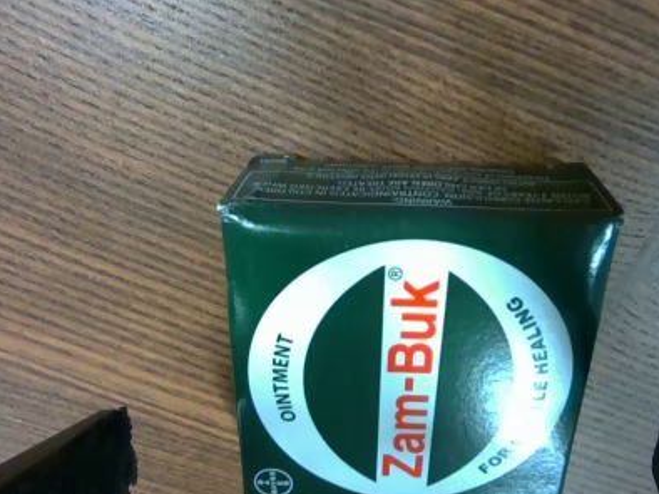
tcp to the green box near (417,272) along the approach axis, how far Approximately 0.2 in
